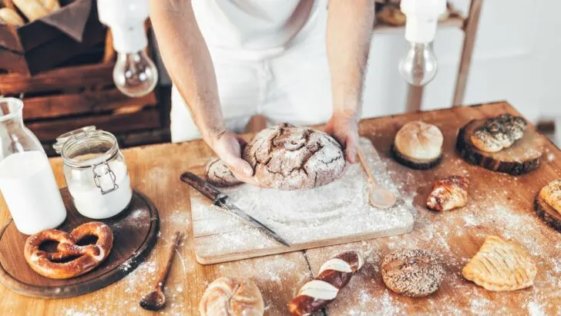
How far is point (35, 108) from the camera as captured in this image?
241cm

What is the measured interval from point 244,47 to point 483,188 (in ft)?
2.83

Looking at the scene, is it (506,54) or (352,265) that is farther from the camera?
(506,54)

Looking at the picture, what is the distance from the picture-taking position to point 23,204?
115cm

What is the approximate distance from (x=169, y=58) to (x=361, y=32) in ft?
1.91

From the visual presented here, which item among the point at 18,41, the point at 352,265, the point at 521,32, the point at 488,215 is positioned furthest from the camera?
the point at 521,32

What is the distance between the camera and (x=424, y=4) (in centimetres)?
124

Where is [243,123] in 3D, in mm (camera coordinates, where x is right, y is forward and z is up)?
(-141, 1834, 130)

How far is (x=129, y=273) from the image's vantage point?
1.12m

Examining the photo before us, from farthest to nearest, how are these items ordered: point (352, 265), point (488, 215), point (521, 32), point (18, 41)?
point (521, 32)
point (18, 41)
point (488, 215)
point (352, 265)

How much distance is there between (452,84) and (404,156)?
1729 mm

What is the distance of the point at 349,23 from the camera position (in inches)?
57.9

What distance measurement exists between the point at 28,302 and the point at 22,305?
13 mm

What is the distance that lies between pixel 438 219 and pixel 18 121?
106 cm

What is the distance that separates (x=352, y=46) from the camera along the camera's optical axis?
4.82 ft

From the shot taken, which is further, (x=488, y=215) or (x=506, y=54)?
(x=506, y=54)

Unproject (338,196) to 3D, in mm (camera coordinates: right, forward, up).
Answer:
(156, 1306, -103)

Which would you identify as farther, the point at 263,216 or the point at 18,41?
the point at 18,41

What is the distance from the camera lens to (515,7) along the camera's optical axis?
2.77m

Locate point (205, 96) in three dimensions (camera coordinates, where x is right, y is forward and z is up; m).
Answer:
(-0.20, 1.30, 0.16)

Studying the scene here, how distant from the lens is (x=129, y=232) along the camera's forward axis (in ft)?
3.96

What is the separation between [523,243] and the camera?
1179mm

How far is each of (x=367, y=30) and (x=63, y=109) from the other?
1.69m
